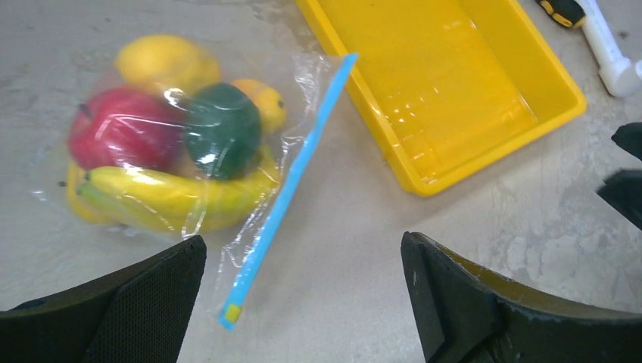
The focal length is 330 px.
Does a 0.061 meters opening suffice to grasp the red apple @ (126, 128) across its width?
no

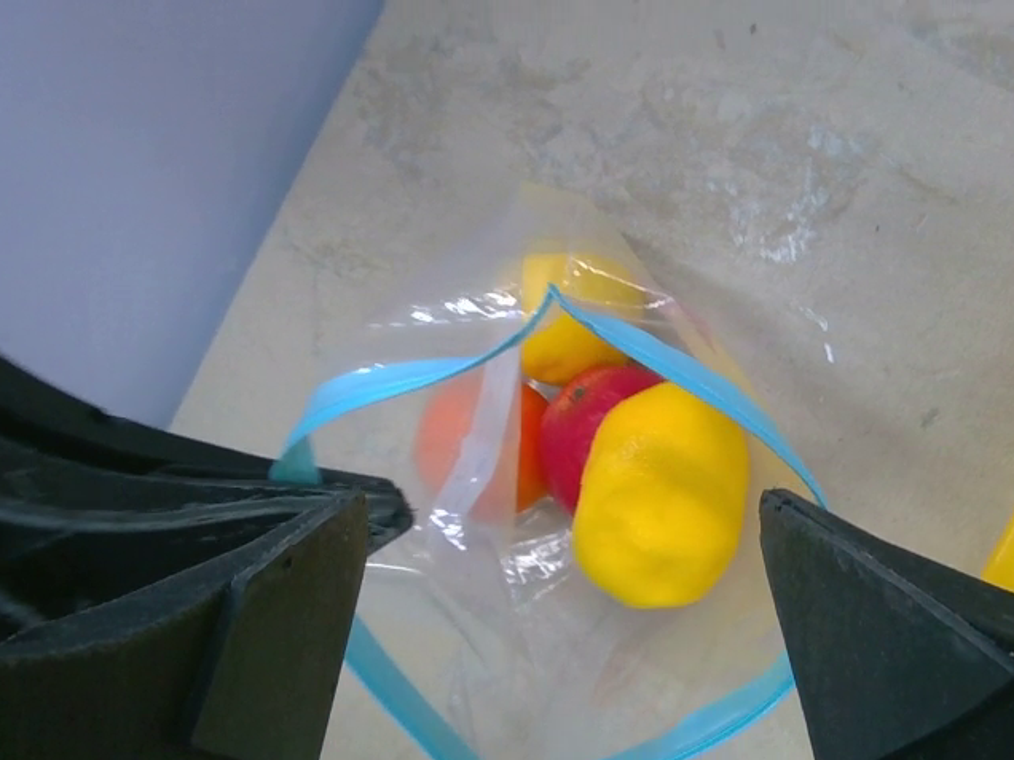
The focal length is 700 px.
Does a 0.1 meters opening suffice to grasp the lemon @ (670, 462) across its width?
yes

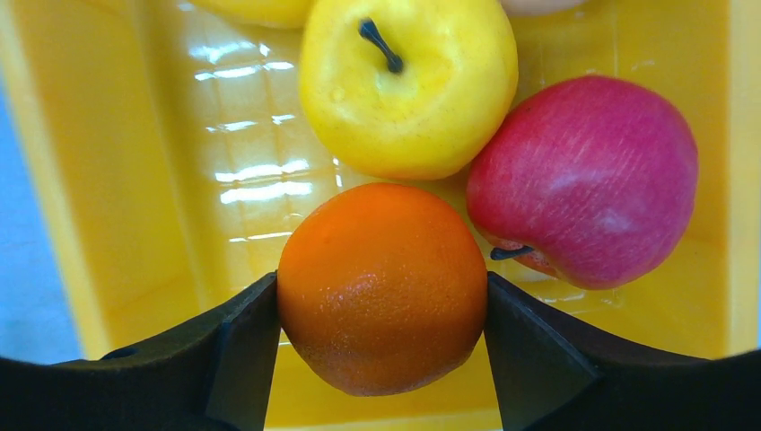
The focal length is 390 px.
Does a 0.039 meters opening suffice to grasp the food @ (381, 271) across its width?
no

